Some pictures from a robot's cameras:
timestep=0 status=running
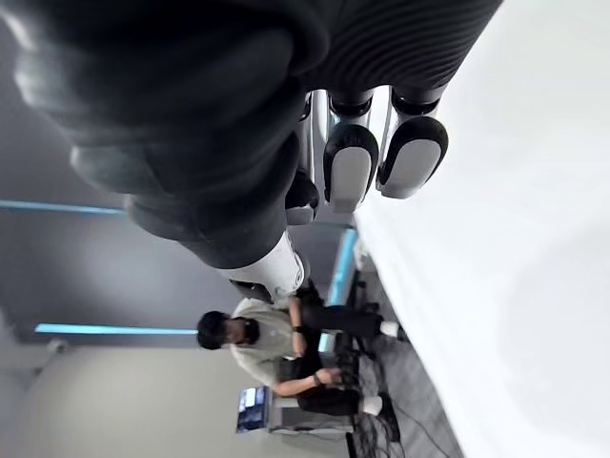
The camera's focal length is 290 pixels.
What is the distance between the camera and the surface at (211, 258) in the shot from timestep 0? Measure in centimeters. About 11.0 cm
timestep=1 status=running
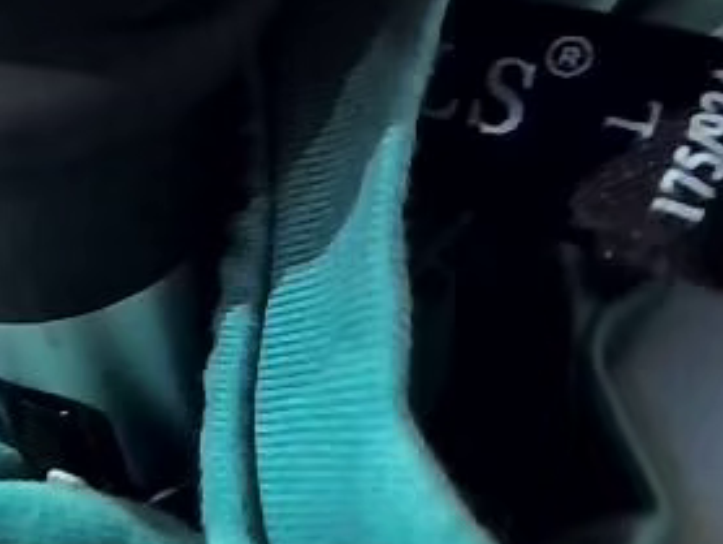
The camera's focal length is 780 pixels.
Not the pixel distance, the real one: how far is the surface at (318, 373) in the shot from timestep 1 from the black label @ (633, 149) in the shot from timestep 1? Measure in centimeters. About 3.4 cm
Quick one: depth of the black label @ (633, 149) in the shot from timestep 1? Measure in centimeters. About 6.9 cm
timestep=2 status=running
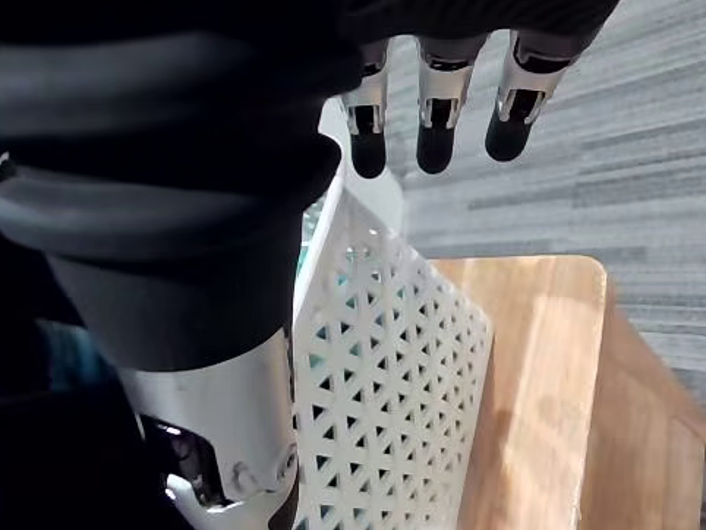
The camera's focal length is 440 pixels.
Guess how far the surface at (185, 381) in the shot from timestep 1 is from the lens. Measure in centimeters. About 7.5 cm
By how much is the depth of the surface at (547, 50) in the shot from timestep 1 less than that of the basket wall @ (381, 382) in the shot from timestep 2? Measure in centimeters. 14.4 cm
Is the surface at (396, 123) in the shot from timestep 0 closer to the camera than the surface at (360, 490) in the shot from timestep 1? Nope
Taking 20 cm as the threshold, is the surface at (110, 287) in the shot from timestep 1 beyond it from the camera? Nope
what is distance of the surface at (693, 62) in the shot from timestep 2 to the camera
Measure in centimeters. About 73.1 cm
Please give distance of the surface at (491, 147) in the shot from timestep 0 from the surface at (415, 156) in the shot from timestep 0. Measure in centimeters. About 20.1 cm
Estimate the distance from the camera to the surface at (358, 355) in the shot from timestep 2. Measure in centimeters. About 20.4 cm
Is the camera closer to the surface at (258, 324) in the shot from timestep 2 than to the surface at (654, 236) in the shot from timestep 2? Yep
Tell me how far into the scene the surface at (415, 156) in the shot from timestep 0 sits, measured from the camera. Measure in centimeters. About 10.7 cm
